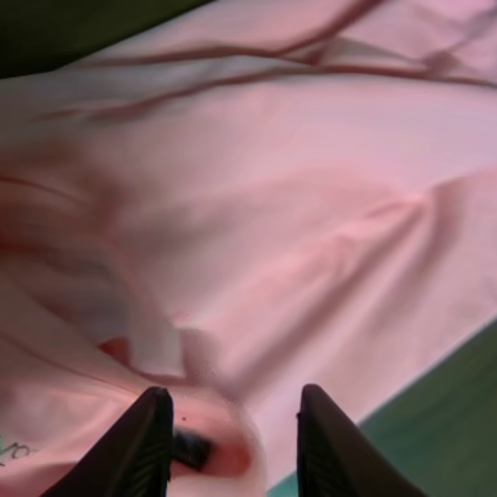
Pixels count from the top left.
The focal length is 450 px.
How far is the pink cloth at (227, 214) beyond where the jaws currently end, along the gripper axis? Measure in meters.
0.085 meters
